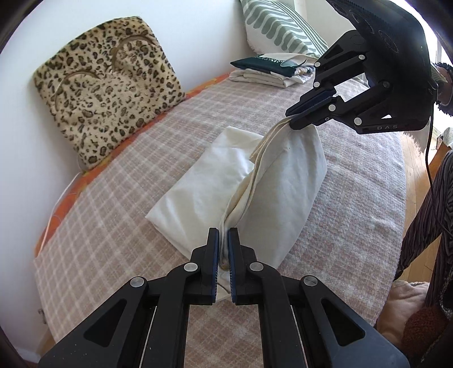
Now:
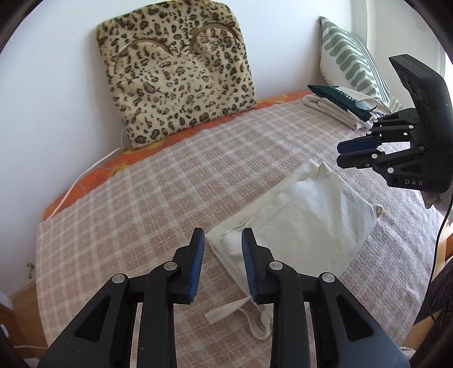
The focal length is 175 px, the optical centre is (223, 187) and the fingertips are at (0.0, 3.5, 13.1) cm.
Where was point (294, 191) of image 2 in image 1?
[215, 158]
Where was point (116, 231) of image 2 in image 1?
[88, 239]
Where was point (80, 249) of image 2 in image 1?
[67, 266]
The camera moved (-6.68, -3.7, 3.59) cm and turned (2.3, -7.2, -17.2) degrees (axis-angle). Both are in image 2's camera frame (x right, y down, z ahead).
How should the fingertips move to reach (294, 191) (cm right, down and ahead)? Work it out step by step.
Match in image 1: (215, 158)
Lens distortion: too large to triangulate
Depth ≈ 21.1 cm
Right of the camera ≈ 9.2 cm
Down from the camera ≈ 0.5 cm
Offset = (right, down, depth) − fingertips = (9.2, 0.5, 21.1) − (0.0, 3.5, 13.1) = (9.2, -3.0, 8.0) cm
Between the fingers? no
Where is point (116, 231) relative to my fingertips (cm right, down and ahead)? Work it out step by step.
Match in image 1: (88, 239)
Lens distortion: too large to triangulate
Depth ≈ 23.1 cm
Right of the camera ≈ -16.8 cm
Down from the camera ≈ 6.9 cm
Offset = (right, down, depth) − fingertips = (-16.8, 6.9, 23.1) − (0.0, 3.5, 13.1) = (-16.8, 3.4, 10.0) cm
Between the fingers? no
